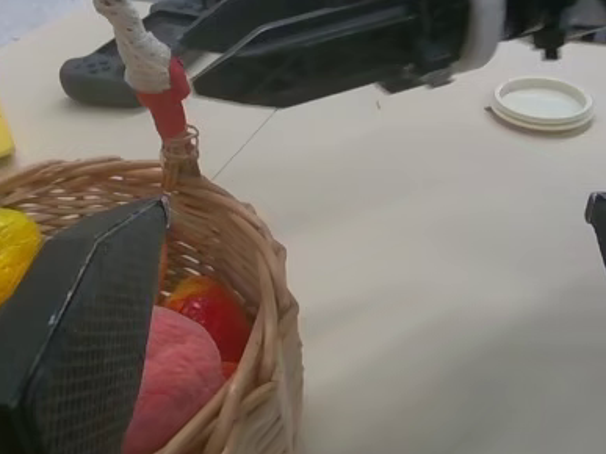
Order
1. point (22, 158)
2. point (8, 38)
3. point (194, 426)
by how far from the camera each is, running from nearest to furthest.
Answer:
point (194, 426) → point (22, 158) → point (8, 38)

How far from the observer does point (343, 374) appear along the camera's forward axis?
29.9 cm

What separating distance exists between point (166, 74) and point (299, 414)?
137mm

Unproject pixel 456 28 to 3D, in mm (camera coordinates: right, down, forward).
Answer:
(52, -68, 205)

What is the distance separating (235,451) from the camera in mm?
185

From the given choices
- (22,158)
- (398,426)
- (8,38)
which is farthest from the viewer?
(8,38)

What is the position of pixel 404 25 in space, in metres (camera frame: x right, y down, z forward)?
(0.033, -0.066, 0.195)

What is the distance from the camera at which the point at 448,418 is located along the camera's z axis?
0.278 meters

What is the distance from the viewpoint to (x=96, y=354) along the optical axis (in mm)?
73

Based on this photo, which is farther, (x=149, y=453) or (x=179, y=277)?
(x=179, y=277)

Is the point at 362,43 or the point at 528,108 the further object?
the point at 528,108

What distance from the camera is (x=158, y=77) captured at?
192mm

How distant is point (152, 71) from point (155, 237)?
10.8cm

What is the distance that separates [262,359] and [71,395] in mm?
134

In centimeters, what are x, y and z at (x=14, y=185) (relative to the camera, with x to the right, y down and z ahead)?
(-14.3, -2.1, 30.5)

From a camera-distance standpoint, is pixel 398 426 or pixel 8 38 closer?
pixel 398 426

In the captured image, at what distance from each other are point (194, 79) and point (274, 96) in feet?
0.085

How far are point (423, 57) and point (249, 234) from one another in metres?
0.089

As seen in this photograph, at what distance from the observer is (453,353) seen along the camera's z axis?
30.6 centimetres

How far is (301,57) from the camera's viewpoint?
187 mm

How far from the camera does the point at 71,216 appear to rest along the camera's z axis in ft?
1.054

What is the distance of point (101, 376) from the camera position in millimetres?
74

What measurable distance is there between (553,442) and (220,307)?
0.496ft
